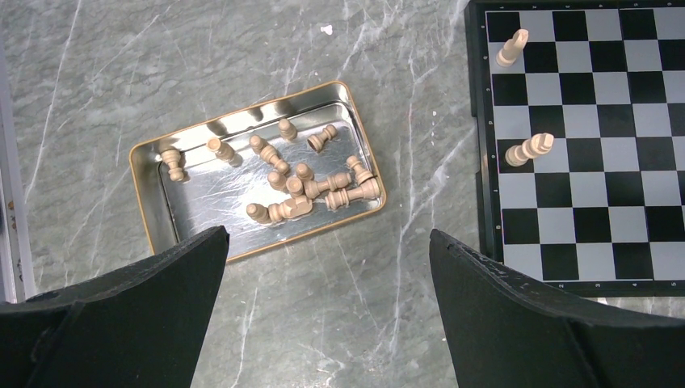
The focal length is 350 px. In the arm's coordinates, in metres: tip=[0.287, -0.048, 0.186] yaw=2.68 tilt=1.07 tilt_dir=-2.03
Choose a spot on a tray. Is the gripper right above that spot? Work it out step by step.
Tray: at (200, 202)
Going straight down, the gripper lands at: (336, 249)
Error right in the picture: about -0.128 m
Error up in the picture: about 0.041 m
Picture right, in the arm's axes = (cos(yaw), sin(yaw)) = (cos(2.68), sin(2.68)) = (-0.895, 0.445)
Picture up, in the arm's axes = (-sin(yaw), cos(yaw)) = (-0.445, -0.895)
Move = error right * picture right + error up * picture up = -0.128 * (-0.895, 0.445) + 0.041 * (-0.445, -0.895) = (0.096, -0.094) m
Goal = tip + move = (0.287, -0.048) + (0.096, -0.094) = (0.383, -0.142) m
Distance to move = sqrt(0.096^2 + (-0.094)^2) = 0.134 m
Lined up (within 0.02 m)? 0.134 >= 0.02, so no
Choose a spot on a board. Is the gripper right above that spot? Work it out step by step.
Board: at (583, 225)
Going straight down, the gripper lands at: (336, 249)
Error right in the picture: about 0.217 m
Error up in the picture: about 0.022 m
Picture right, in the arm's axes = (cos(yaw), sin(yaw)) = (cos(2.68), sin(2.68)) = (-0.895, 0.445)
Picture up, in the arm's axes = (-sin(yaw), cos(yaw)) = (-0.445, -0.895)
Move = error right * picture right + error up * picture up = 0.217 * (-0.895, 0.445) + 0.022 * (-0.445, -0.895) = (-0.204, 0.077) m
Goal = tip + move = (0.287, -0.048) + (-0.204, 0.077) = (0.083, 0.029) m
Distance to move = sqrt((-0.204)^2 + 0.077^2) = 0.218 m
Lined up (within 0.02 m)? 0.218 >= 0.02, so no
